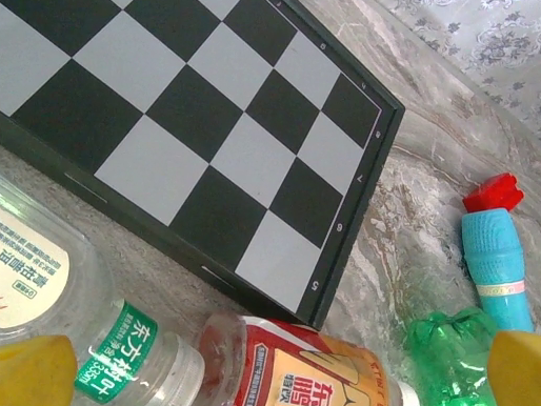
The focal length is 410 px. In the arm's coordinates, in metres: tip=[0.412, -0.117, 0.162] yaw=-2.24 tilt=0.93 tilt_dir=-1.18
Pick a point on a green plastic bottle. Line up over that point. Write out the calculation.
Green plastic bottle: pixel (453, 385)
Going straight down, the gripper lands at: (152, 348)
Gap right in the image ≈ 0.201 m
Gap up in the image ≈ -0.025 m
Image right, in the arm's axes = (cos(yaw), sin(yaw)) = (cos(-2.24), sin(-2.24)) = (-0.620, -0.784)
Image up, in the arm's axes = (-sin(yaw), cos(yaw)) = (0.784, -0.620)
Move = gap right * image right + gap up * image up = 0.201 * (-0.620, -0.784) + (-0.025) * (0.784, -0.620) = (-0.144, -0.142) m
Target = tip + move = (0.412, -0.117) + (-0.144, -0.142) = (0.268, -0.259) m
Length of the move = sqrt((-0.144)^2 + (-0.142)^2) = 0.202 m
Lined up before the move (within 0.02 m)? 0.202 >= 0.02, so no
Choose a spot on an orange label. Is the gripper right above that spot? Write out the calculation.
Orange label: pixel (300, 389)
Going straight down, the gripper lands at: (152, 348)
Gap right in the image ≈ 0.066 m
Gap up in the image ≈ -0.018 m
Image right, in the arm's axes = (cos(yaw), sin(yaw)) = (cos(-2.24), sin(-2.24)) = (-0.620, -0.784)
Image up, in the arm's axes = (-sin(yaw), cos(yaw)) = (0.784, -0.620)
Move = gap right * image right + gap up * image up = 0.066 * (-0.620, -0.784) + (-0.018) * (0.784, -0.620) = (-0.055, -0.041) m
Target = tip + move = (0.412, -0.117) + (-0.055, -0.041) = (0.357, -0.158) m
Length of the move = sqrt((-0.055)^2 + (-0.041)^2) = 0.069 m
Lined up (within 0.02 m)? 0.069 >= 0.02, so no
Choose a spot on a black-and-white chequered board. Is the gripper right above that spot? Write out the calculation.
Black-and-white chequered board: pixel (162, 106)
Going straight down, the gripper lands at: (152, 348)
Gap right in the image ≈ -0.005 m (measured in the arm's xy plane; from this camera angle, the point appears right of the landing spot)
Gap up in the image ≈ 0.114 m
Image right, in the arm's axes = (cos(yaw), sin(yaw)) = (cos(-2.24), sin(-2.24)) = (-0.620, -0.784)
Image up, in the arm's axes = (-sin(yaw), cos(yaw)) = (0.784, -0.620)
Move = gap right * image right + gap up * image up = -0.005 * (-0.620, -0.784) + 0.114 * (0.784, -0.620) = (0.092, -0.067) m
Target = tip + move = (0.412, -0.117) + (0.092, -0.067) = (0.504, -0.184) m
Length of the move = sqrt(0.092^2 + (-0.067)^2) = 0.114 m
Lined up (within 0.02 m)? 0.114 >= 0.02, so no
